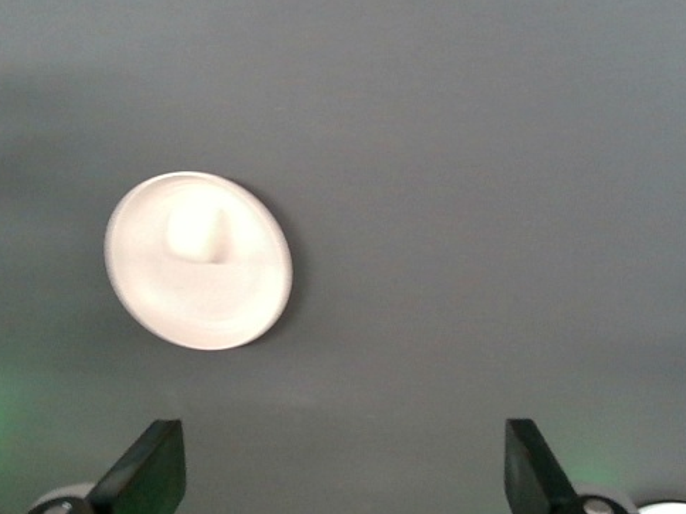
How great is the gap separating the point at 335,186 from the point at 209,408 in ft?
1.028

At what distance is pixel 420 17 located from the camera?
49.1 cm

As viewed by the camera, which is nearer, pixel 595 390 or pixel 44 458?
pixel 595 390

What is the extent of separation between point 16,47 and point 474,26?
1.489 feet

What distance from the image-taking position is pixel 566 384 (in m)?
0.583

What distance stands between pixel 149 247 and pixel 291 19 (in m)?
0.279

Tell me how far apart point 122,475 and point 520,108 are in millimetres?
473

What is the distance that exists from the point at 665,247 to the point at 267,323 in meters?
0.408

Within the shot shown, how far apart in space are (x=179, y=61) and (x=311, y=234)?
0.214 meters

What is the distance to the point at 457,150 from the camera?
1.719 feet

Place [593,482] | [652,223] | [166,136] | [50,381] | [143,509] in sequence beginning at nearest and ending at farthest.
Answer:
[143,509], [652,223], [166,136], [593,482], [50,381]

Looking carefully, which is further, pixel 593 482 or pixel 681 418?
pixel 593 482

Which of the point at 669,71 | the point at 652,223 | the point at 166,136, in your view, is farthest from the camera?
the point at 166,136

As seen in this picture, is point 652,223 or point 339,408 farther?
point 339,408

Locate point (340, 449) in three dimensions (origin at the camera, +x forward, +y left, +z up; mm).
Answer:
(654, 2, -228)

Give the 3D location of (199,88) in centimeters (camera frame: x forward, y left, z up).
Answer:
(54.5, 14.2, 16.7)

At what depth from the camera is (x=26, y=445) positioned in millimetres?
726

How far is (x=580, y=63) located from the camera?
48.1cm

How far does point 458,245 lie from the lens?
55.3 centimetres

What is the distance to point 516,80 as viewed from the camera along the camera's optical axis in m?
0.495

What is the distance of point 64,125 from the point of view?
22.80 inches

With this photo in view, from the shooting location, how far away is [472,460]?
2.072 ft

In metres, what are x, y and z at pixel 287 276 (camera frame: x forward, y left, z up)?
(0.566, 0.057, -0.020)
